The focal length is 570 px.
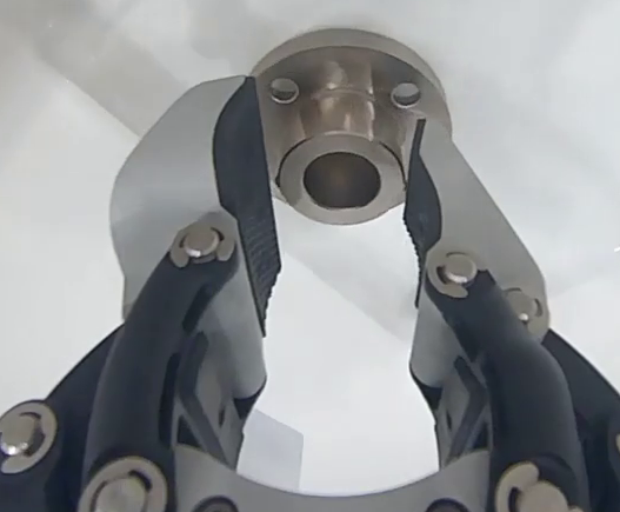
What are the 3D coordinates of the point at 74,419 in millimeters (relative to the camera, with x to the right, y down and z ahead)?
(-32, 22, 82)

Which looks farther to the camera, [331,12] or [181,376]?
[331,12]

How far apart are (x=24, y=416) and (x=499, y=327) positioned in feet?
0.220

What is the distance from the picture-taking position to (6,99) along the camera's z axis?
0.485ft

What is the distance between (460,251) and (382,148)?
0.133 feet

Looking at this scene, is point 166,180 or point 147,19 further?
point 147,19

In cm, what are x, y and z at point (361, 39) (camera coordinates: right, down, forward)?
(1.2, -5.0, 12.5)

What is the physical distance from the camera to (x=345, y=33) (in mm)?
125

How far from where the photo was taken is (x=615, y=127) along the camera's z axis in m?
0.145

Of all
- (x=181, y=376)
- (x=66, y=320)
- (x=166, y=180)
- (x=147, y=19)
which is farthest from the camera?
(x=66, y=320)

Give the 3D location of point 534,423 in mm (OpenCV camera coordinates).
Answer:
(28, 20, 75)

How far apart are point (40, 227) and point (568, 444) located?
6.70 inches

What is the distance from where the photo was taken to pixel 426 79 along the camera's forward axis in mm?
130

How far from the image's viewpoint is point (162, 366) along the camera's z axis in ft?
0.265

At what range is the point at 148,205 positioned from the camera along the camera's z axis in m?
0.103

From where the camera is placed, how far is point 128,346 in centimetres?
8.3

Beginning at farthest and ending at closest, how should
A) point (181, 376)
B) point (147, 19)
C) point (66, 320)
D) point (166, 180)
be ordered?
1. point (66, 320)
2. point (147, 19)
3. point (166, 180)
4. point (181, 376)

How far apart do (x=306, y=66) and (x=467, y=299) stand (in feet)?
0.223

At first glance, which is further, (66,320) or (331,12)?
(66,320)

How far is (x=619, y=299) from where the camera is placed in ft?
0.653

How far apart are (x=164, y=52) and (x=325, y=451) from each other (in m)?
0.226

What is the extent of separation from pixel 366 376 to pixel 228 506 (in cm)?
17.5

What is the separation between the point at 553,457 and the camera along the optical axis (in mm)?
71
